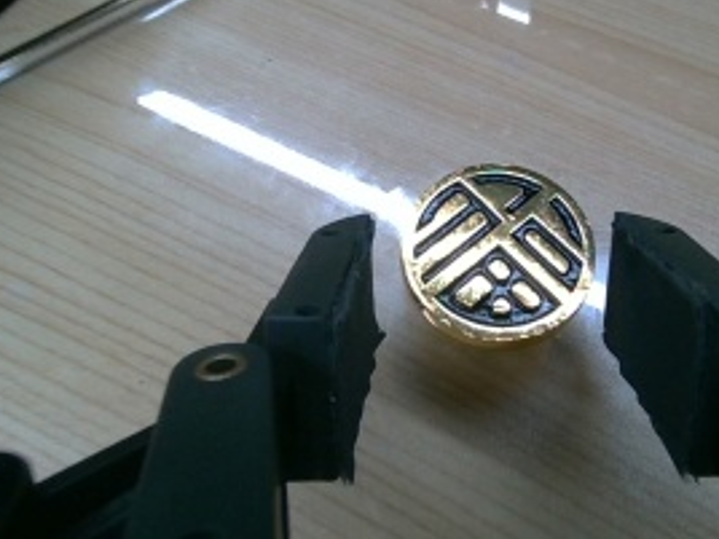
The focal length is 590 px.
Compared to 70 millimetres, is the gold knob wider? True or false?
false
